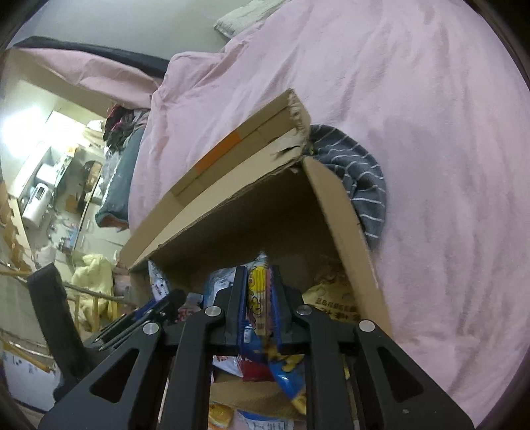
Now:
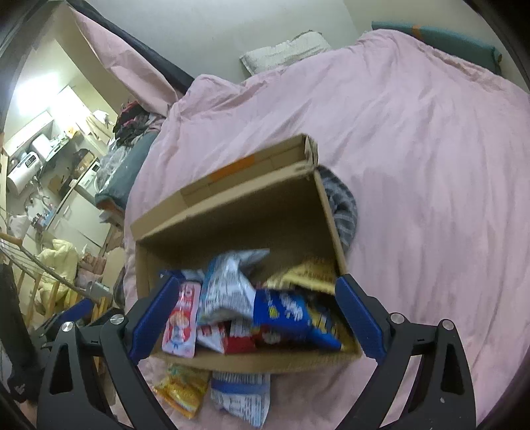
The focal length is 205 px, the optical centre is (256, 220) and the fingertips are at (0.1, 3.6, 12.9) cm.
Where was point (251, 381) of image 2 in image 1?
[269, 417]
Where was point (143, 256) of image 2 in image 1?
[141, 285]
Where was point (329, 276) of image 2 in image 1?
[351, 303]
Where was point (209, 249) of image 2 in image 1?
[217, 261]
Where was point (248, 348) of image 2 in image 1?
[262, 374]
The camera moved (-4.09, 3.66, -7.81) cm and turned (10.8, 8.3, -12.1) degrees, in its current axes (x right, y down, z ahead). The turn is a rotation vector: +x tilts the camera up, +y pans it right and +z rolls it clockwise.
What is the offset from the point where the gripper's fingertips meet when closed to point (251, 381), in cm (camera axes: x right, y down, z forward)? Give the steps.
Same point in image 1: (269, 417)
Lens distortion: too large to triangulate
Depth by eye ≈ 18.7 cm
Right of the camera ≈ -0.6 cm
Down from the camera ≈ 19.2 cm
Offset = (right, down, depth) − fingertips = (-0.6, 19.2, 18.7) − (0.1, 3.6, 12.9) = (-0.7, 15.6, 5.8) cm
Would closing now pinch that exact spot? no
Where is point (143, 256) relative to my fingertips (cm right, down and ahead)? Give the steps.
Same point in image 1: (141, 285)
Lens distortion: too large to triangulate
Depth by eye ≈ 28.2 cm
Right of the camera ≈ -17.8 cm
Down from the camera ≈ 5.7 cm
Offset = (right, down, depth) − fingertips = (-17.8, 5.7, 28.2) − (0.1, 3.6, 12.9) = (-17.9, 2.1, 15.3) cm
Would closing now pinch that exact spot? no
